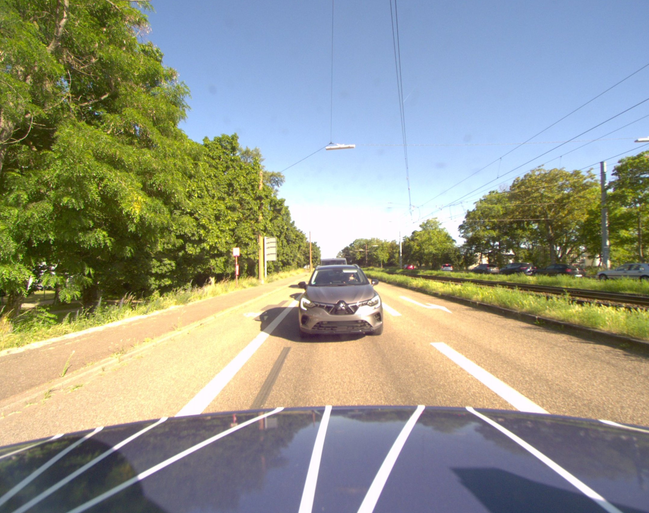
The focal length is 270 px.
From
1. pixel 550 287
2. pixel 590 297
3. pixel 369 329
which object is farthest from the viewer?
pixel 550 287

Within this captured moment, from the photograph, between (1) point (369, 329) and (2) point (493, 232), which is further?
(2) point (493, 232)

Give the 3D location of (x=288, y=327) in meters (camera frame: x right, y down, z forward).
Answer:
(-1.00, 2.02, 7.67)

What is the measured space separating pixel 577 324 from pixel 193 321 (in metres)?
10.1

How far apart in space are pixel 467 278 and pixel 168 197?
25.4 meters

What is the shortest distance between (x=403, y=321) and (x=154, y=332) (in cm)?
685

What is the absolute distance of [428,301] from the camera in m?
11.9

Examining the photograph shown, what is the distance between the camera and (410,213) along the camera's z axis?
24.6 meters

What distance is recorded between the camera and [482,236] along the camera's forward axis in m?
44.8

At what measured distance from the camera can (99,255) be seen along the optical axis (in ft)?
29.5

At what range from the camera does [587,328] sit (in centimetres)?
529

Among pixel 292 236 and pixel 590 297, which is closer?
pixel 590 297

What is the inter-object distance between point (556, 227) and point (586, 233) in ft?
17.3

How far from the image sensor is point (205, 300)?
14.1 meters

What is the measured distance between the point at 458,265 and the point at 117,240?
6430 cm

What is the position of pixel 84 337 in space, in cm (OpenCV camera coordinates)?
(-609, 207, 698)

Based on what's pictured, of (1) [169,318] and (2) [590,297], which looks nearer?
(1) [169,318]

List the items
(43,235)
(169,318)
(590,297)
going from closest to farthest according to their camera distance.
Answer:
1. (43,235)
2. (169,318)
3. (590,297)

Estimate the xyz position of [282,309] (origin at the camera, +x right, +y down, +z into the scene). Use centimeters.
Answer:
(-169, 216, 1113)

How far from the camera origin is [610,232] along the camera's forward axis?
30856 mm

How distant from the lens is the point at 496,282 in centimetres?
2067

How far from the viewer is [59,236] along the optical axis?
21.7 ft

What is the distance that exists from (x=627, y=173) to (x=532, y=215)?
906 cm
